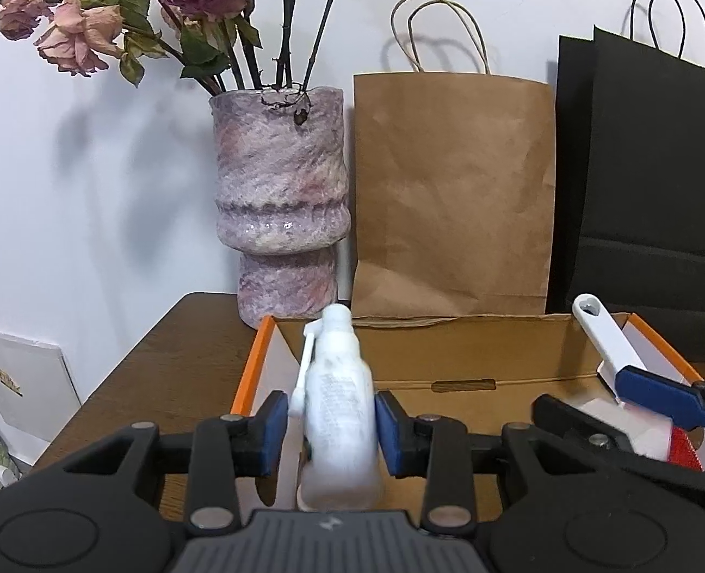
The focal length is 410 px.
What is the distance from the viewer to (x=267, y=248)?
13.81 inches

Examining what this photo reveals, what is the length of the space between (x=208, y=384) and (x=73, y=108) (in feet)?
1.475

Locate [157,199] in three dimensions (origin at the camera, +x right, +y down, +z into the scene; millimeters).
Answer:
(-256, -116, 485)

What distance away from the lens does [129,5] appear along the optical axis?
0.890 feet

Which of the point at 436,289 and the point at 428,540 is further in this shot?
the point at 436,289

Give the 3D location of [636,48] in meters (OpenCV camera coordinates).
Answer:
(0.266, -0.222, 0.258)

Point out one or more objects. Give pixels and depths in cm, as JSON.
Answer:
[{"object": "white spray bottle", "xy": [340, 416], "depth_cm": 13.1}, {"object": "brown paper bag", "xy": [452, 192], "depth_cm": 37.5}, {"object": "black paper bag", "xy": [661, 198], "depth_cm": 30.3}, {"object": "open cardboard box", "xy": [449, 372], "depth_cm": 33.2}]

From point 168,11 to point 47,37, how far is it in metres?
0.126

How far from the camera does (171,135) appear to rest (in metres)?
0.447

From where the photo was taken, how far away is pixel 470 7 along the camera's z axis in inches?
13.76

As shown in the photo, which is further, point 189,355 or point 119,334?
point 119,334

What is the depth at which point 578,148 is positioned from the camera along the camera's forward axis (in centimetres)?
32.2

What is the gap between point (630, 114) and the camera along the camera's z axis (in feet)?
0.926

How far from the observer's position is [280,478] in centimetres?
21.6

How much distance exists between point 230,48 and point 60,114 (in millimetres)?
362

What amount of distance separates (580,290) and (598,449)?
28.4cm

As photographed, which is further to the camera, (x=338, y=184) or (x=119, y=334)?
(x=119, y=334)

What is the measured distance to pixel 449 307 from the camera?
1.324 ft
